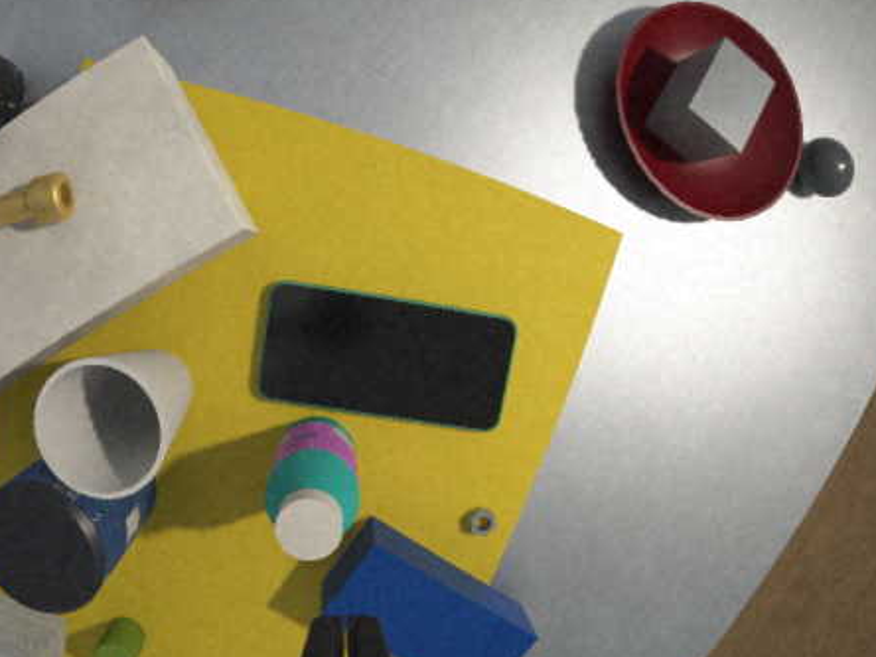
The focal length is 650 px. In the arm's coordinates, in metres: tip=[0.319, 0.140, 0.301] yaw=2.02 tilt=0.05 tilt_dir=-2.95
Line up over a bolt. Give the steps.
Bolt: at (8, 208)
Where the gripper would land: (339, 375)
Error right in the image: about -0.163 m
Error up in the image: about 0.100 m
Image right, in the arm's axes = (cos(yaw), sin(yaw)) = (cos(2.02), sin(2.02)) = (-0.434, 0.901)
Image up, in the arm's axes = (-sin(yaw), cos(yaw)) = (-0.901, -0.434)
Move = error right * image right + error up * image up = -0.163 * (-0.434, 0.901) + 0.100 * (-0.901, -0.434) = (-0.019, -0.190) m
New position = tip + move = (0.319, 0.140) + (-0.019, -0.190) = (0.300, -0.050) m
Distance to move = sqrt((-0.019)^2 + (-0.190)^2) = 0.191 m
Lined up before the move (within 0.02 m)? 0.191 >= 0.02, so no
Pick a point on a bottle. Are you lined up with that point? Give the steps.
Bottle: at (312, 488)
Where the gripper would land: (339, 375)
Error right in the image: about -0.012 m
Error up in the image: about -0.035 m
Image right, in the arm's axes = (cos(yaw), sin(yaw)) = (cos(2.02), sin(2.02)) = (-0.434, 0.901)
Image up, in the arm's axes = (-sin(yaw), cos(yaw)) = (-0.901, -0.434)
Move = error right * image right + error up * image up = -0.012 * (-0.434, 0.901) + (-0.035) * (-0.901, -0.434) = (0.037, 0.004) m
New position = tip + move = (0.319, 0.140) + (0.037, 0.004) = (0.356, 0.144) m
Distance to move = sqrt(0.037^2 + 0.004^2) = 0.037 m
Lined up (within 0.02 m)? 0.037 >= 0.02, so no
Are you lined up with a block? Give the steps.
Block: at (429, 610)
Where the gripper would land: (339, 375)
Error right in the image: about 0.052 m
Error up in the image: about -0.136 m
Image right, in the arm's axes = (cos(yaw), sin(yaw)) = (cos(2.02), sin(2.02)) = (-0.434, 0.901)
Image up, in the arm's axes = (-sin(yaw), cos(yaw)) = (-0.901, -0.434)
Move = error right * image right + error up * image up = 0.052 * (-0.434, 0.901) + (-0.136) * (-0.901, -0.434) = (0.100, 0.106) m
New position = tip + move = (0.319, 0.140) + (0.100, 0.106) = (0.419, 0.246) m
Distance to move = sqrt(0.100^2 + 0.106^2) = 0.146 m
Lined up (within 0.02 m)? 0.146 >= 0.02, so no
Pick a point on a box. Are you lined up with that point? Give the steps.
Box: at (54, 271)
Where the gripper would land: (339, 375)
Error right in the image: about -0.148 m
Error up in the image: about 0.067 m
Image right, in the arm's axes = (cos(yaw), sin(yaw)) = (cos(2.02), sin(2.02)) = (-0.434, 0.901)
Image up, in the arm's axes = (-sin(yaw), cos(yaw)) = (-0.901, -0.434)
Move = error right * image right + error up * image up = -0.148 * (-0.434, 0.901) + 0.067 * (-0.901, -0.434) = (0.004, -0.162) m
New position = tip + move = (0.319, 0.140) + (0.004, -0.162) = (0.323, -0.022) m
Distance to move = sqrt(0.004^2 + (-0.162)^2) = 0.162 m
Lined up (within 0.02 m)? 0.162 >= 0.02, so no
